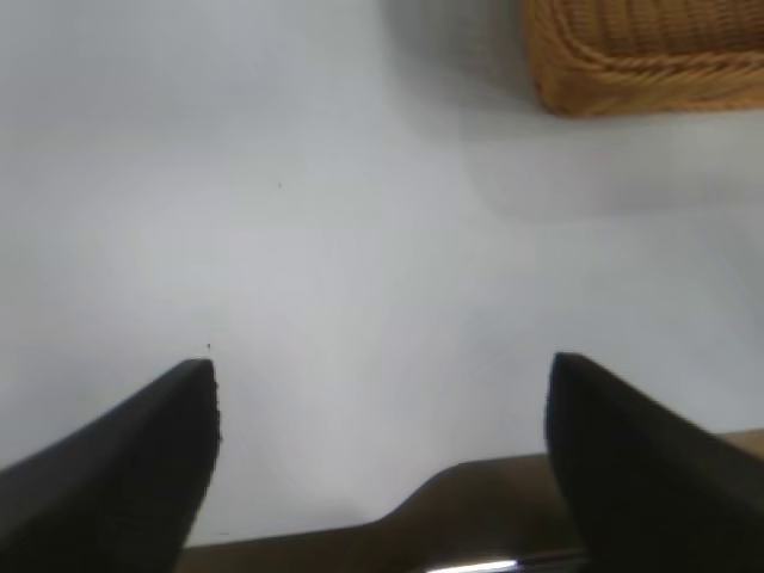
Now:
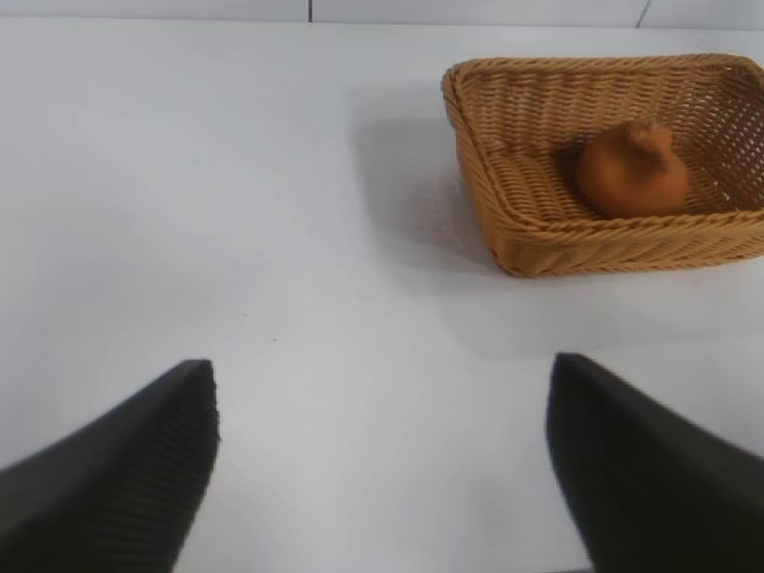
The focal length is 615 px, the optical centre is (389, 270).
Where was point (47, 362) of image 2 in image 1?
[21, 213]
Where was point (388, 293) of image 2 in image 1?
[409, 134]
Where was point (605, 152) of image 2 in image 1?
out of view
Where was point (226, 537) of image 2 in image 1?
[234, 408]
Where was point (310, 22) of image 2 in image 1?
out of view
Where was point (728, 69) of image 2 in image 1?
out of view
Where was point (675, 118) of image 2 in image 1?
out of view
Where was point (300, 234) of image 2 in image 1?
[304, 55]
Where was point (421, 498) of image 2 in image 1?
[440, 370]
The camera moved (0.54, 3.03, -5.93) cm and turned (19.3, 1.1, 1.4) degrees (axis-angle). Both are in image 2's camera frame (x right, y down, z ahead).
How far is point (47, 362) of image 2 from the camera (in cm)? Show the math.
Same point in image 1: (21, 213)
Lens distortion: small
With the camera's turn undone = (21, 213) rotated by (-19.3, -1.1, -1.4) degrees = (-5, 434)
Disparity in y = 434 - 362 = 72 px
Pixels from centre = 434 - 270 = 164 px
Depth = (focal length · move down - pixels from centre · move ahead) / disparity = (615 · 3.03 - 164 · (-5.93)) / 72 = (1863.45 - (-972.52)) / 72 = 2835.97 / 72 = 39.4 cm
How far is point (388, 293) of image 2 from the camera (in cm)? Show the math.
Same point in image 1: (409, 134)
Lens distortion: small
With the camera's turn undone = (409, 134) rotated by (-19.3, -1.1, -1.4) degrees = (396, 343)
Disparity in y = 343 - 293 = 50 px
Pixels from centre = 343 - 270 = 73 px
Depth = (focal length · move down - pixels from centre · move ahead) / disparity = (615 · 3.03 - 73 · (-5.93)) / 50 = (1863.45 - (-432.89)) / 50 = 2296.34 / 50 = 45.9 cm
